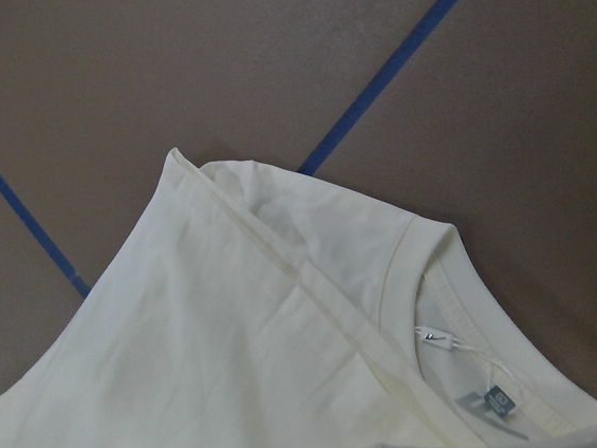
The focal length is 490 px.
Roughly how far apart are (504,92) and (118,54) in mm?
281

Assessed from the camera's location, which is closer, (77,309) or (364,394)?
(364,394)

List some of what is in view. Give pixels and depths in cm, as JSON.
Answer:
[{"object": "collar", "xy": [415, 258], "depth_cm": 27.8}]

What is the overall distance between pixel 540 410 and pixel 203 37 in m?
0.32

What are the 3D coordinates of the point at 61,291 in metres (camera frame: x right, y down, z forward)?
(-0.185, 0.052, 0.381)

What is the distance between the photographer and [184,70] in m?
0.36

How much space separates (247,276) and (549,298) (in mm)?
176

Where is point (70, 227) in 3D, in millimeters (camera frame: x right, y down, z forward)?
(-179, 3, 384)

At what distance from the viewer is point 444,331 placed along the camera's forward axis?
27.4 cm

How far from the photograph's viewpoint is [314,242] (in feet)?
0.98

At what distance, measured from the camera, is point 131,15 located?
0.38 m

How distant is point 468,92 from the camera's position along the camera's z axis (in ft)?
0.93

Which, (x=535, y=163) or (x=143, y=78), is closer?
(x=535, y=163)

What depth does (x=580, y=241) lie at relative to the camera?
25.6 centimetres

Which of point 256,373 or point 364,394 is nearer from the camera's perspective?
point 364,394

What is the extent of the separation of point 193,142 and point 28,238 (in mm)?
171

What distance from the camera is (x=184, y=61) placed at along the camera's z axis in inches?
14.04

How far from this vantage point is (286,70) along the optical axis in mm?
326
